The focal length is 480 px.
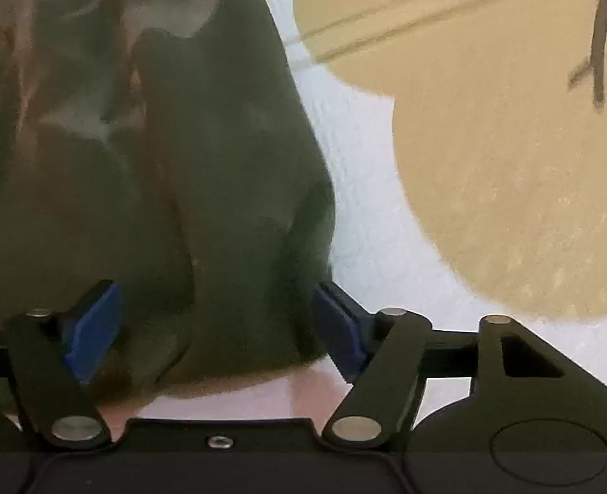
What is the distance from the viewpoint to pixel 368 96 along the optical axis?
8.73 inches

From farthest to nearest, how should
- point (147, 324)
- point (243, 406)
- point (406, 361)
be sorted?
point (243, 406), point (147, 324), point (406, 361)

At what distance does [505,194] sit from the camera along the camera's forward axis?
192mm

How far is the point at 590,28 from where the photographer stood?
0.200 m

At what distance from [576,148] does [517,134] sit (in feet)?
0.095

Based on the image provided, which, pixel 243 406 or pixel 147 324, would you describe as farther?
pixel 243 406

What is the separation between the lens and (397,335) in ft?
0.302

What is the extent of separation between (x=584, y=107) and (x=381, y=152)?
103 mm

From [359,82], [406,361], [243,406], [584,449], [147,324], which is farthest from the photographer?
[359,82]

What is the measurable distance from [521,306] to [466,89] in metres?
0.102

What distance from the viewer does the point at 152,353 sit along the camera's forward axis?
0.537ft

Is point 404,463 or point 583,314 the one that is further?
point 583,314

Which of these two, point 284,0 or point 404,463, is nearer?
point 404,463

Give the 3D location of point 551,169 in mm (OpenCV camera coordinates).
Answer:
(111, -30, 189)

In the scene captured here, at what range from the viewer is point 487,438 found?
59 millimetres

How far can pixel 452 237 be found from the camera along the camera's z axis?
194mm

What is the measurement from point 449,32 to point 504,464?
0.219 m

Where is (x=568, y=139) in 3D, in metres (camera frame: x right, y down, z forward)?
(0.122, -0.044, 0.190)

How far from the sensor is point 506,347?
0.293 feet

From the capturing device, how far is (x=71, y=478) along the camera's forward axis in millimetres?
48

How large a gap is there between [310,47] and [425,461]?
0.738 feet

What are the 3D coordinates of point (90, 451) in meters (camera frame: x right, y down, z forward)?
(-0.027, 0.028, 0.055)

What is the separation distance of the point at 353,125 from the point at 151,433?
0.606ft
